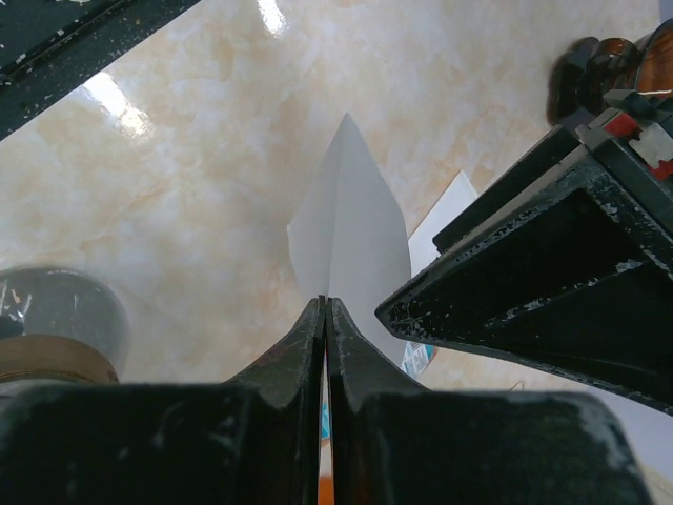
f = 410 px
I want the one farther from the camera, point (626, 193) or the white paper coffee filter located at (358, 237). Tell me briefly.
Probably the white paper coffee filter located at (358, 237).

As seen in the photo, which lies farther from the camera: point (617, 312) or point (110, 132)? Tell me briefly.
point (110, 132)

Estimate the camera's range to point (198, 277). Measure in mm. Tell me briefly.
Close to 277 mm.

Has point (52, 254) got more than 90 mm of space between it and the camera?
yes

How far is point (317, 96) from me, looking through this camera (mm)? Answer in a sentence.
Its depth is about 285 mm.

Work out how far point (413, 53) is from the camera's viewpoint. Measure in mm. Tell me briefly.
About 316 mm.

Please compute the straight-line distance between point (52, 254) and the white paper coffee filter located at (358, 237). Measure in mm. Tell me briefly.
Close to 183 mm.

I need the actual distance from point (198, 277) to point (317, 96), not the on-screen one. Measure in mm. Tell me briefly.
Looks like 148 mm.

